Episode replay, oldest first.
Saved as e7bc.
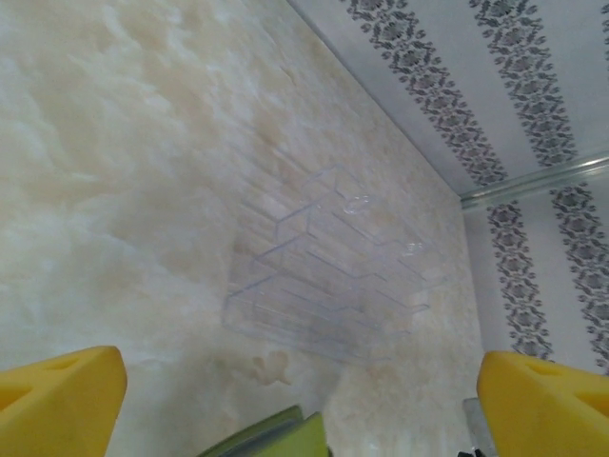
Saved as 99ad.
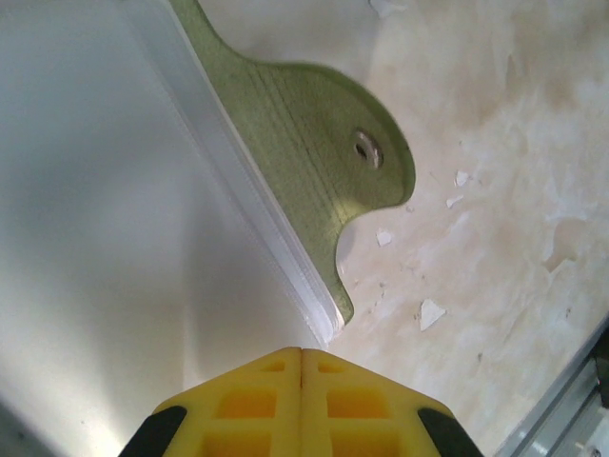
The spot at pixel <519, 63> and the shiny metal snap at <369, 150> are eleven centimetres apart.
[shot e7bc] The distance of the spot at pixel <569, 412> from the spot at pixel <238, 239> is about twenty-six centimetres.
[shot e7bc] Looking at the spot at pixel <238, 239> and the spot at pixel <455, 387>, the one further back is the spot at pixel <455, 387>.
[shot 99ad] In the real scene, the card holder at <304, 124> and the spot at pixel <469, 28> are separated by nine centimetres, point to point.
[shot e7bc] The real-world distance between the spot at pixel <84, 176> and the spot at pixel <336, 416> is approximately twenty-eight centimetres.
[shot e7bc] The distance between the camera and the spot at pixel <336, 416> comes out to thirty-four centimetres.
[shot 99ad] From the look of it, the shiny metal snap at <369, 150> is eleven centimetres from the camera.
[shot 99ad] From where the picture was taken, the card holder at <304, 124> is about ten centimetres away.
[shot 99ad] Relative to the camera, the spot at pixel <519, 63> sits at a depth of sixteen centimetres.
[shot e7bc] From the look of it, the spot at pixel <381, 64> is fifty-nine centimetres from the camera.
